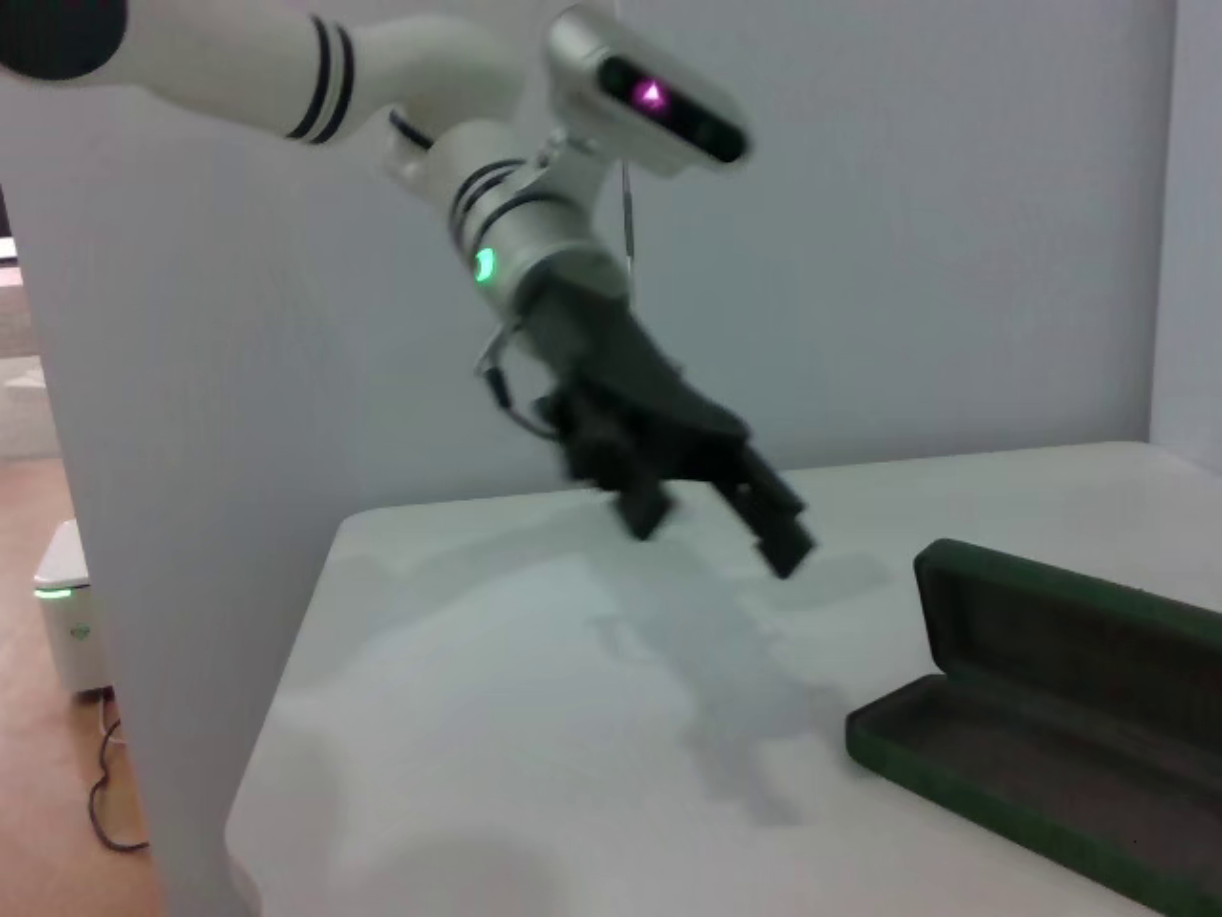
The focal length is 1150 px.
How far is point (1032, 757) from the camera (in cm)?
45.0
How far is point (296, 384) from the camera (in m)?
0.778
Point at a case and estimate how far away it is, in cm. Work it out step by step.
Pixel: (1032, 734)
Edge pixels: (1022, 845), (1130, 590)
Apparent span = sqrt((1130 - 1022)^2 + (845 - 590)^2) = 277 px
Physical span: about 10.4 cm
Distance from the camera = focal length * physical span / apparent span = 1150 * 10.4 / 277 = 43.2 cm
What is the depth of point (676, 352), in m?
0.824
